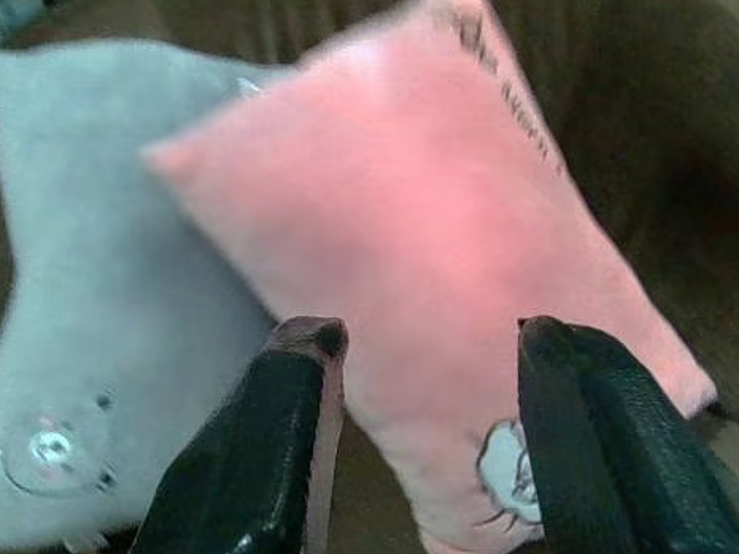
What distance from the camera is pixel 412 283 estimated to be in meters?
0.42

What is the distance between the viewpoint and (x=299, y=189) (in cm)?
41.2

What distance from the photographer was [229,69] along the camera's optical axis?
58.4cm

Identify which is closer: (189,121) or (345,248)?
(345,248)

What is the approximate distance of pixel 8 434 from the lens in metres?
0.46

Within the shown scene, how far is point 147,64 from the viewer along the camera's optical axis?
554 mm

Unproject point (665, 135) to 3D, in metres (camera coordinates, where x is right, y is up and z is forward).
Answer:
(0.267, 0.128, 0.577)

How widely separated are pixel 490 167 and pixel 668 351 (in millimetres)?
221

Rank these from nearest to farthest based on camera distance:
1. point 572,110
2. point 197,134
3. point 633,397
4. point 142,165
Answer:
point 633,397 < point 197,134 < point 142,165 < point 572,110

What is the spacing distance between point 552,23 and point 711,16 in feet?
0.47

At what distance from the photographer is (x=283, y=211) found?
16.21 inches

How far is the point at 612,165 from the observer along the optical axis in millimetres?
620

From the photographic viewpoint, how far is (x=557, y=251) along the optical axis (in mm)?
458

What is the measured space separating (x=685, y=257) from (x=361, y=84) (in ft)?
1.12

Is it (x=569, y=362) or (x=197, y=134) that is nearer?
(x=569, y=362)

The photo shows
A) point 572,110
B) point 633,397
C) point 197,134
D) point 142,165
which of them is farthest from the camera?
point 572,110

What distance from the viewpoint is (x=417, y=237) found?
0.42 meters

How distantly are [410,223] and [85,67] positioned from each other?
326 millimetres

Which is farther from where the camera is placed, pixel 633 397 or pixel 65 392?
pixel 65 392

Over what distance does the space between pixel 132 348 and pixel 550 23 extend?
49.6 centimetres

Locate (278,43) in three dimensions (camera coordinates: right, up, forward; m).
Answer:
(-0.095, 0.246, 0.682)

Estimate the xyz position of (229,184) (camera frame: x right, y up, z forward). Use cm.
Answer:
(-8.8, 5.8, 40.9)

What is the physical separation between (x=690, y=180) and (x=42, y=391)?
0.55 meters
